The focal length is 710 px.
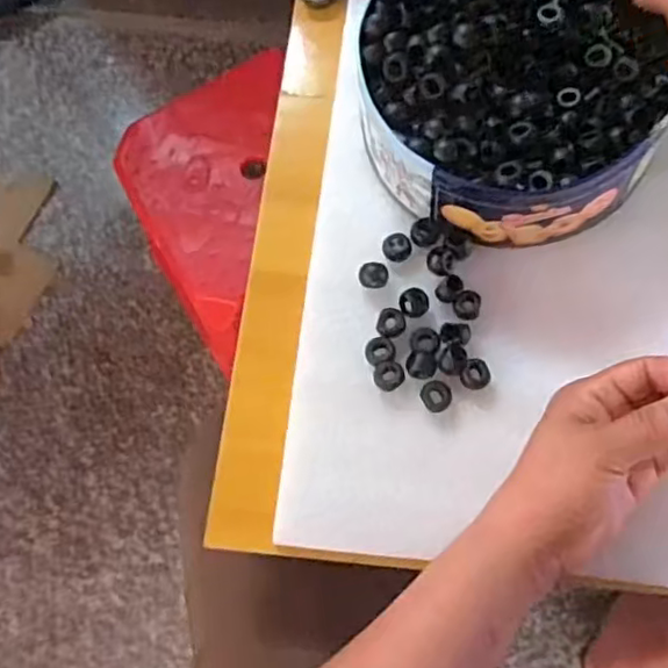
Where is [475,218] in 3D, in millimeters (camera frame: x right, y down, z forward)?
(83, -68, 412)

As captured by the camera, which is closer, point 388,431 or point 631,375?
point 631,375

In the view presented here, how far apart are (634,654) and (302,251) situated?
585 mm

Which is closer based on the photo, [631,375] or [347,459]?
[631,375]

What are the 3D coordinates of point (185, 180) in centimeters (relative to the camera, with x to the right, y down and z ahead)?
(-15.0, -15.6, 73.2)

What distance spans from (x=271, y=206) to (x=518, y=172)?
0.541ft

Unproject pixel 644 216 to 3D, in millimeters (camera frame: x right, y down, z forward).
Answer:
(195, -74, 435)

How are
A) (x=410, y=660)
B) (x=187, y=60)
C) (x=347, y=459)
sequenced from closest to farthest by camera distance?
(x=410, y=660) → (x=347, y=459) → (x=187, y=60)

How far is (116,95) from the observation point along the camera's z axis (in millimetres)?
1122

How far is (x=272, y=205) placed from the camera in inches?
18.13

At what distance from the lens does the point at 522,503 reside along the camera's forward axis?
1.138 feet

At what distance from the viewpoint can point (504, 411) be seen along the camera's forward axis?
1.342 feet

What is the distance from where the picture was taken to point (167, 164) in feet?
2.459

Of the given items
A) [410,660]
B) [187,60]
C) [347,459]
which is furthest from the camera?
[187,60]

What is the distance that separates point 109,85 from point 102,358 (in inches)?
17.29

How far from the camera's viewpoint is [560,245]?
436 millimetres

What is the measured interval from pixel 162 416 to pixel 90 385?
0.114 meters

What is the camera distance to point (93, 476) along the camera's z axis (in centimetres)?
96.4

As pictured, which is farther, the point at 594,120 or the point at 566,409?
the point at 594,120

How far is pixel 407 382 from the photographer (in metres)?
0.418

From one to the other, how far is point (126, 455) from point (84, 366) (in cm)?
14.3

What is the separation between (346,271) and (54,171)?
82.1 centimetres

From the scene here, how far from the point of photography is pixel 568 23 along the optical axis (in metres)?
0.423
